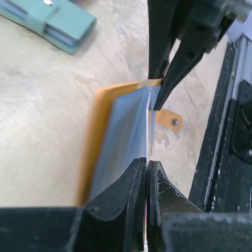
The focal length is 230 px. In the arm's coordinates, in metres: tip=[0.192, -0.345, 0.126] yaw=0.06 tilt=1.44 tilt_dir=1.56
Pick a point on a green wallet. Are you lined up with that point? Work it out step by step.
Green wallet: at (47, 18)
Where the gripper would land if it went straight down: (101, 205)
Gap right in the image ≈ -0.107 m
Gap up in the image ≈ 0.203 m
Image right, in the arm's axes = (cos(yaw), sin(yaw)) = (cos(0.06), sin(0.06)) = (0.998, 0.060)
Image up, in the arm's axes = (-sin(yaw), cos(yaw)) = (-0.060, 0.998)
Move = gap right × image right + gap up × image up = -0.107 × (0.998, 0.060) + 0.203 × (-0.060, 0.998) = (-0.119, 0.196) m
Goal = tip + move = (0.192, -0.345) + (-0.119, 0.196) = (0.073, -0.149) m
Length of the move = √((-0.119)² + 0.196²) = 0.229 m
Lined up (within 0.02 m)? 0.229 ≥ 0.02, so no
